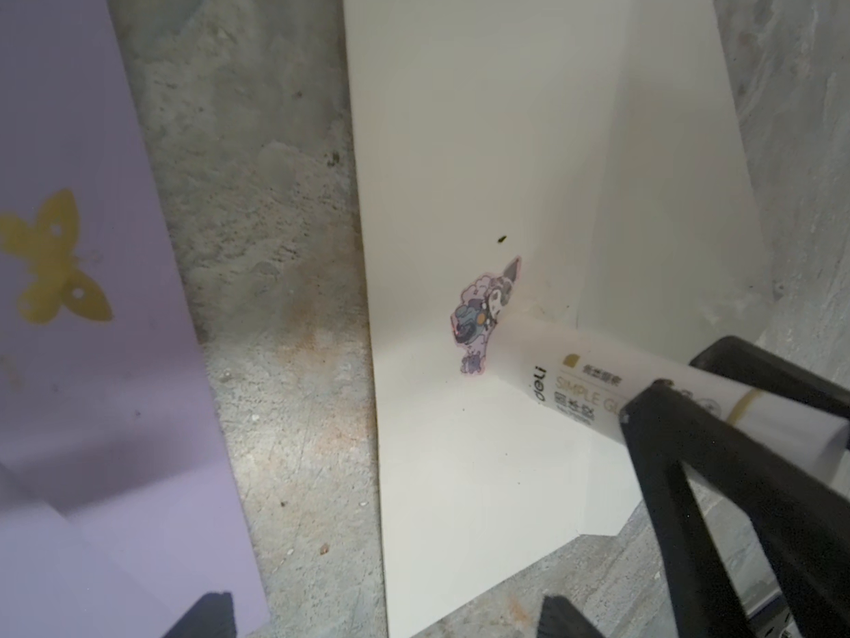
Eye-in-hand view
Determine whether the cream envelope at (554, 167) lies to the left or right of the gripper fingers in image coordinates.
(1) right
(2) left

1

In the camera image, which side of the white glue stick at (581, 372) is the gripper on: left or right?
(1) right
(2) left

2

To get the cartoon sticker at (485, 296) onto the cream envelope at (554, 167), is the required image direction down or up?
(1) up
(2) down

1

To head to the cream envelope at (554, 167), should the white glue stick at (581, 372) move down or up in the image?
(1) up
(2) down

1

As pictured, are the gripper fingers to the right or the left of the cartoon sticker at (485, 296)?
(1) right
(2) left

2

